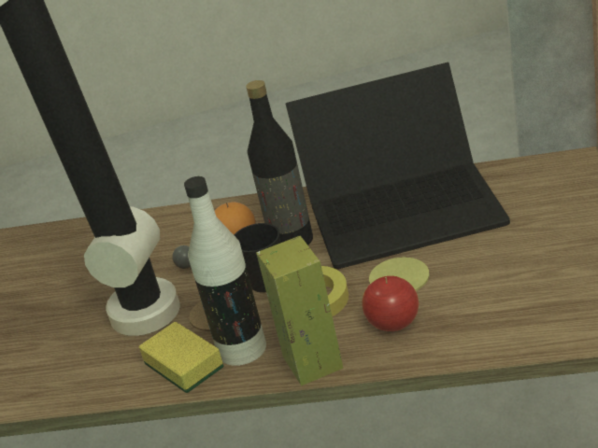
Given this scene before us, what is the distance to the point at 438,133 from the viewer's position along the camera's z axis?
6.219 ft

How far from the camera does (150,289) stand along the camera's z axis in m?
1.674

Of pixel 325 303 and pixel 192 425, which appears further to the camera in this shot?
pixel 192 425

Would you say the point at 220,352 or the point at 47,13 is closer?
the point at 47,13

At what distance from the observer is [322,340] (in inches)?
58.57

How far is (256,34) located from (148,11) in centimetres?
40.4

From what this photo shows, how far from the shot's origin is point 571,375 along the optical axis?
2.468 metres

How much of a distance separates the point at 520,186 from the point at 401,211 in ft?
0.702

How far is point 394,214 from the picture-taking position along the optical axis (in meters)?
1.810

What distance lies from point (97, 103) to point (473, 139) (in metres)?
1.375

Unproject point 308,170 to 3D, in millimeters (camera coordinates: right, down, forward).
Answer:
(17, -96, 1885)

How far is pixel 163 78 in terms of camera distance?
3869 mm

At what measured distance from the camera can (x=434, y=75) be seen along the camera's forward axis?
1.891m

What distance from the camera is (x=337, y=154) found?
1.887 m

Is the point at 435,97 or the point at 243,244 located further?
the point at 435,97

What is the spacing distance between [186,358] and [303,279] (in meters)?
0.247

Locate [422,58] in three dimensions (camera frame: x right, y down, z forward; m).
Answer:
(0.467, -0.625, 3.996)

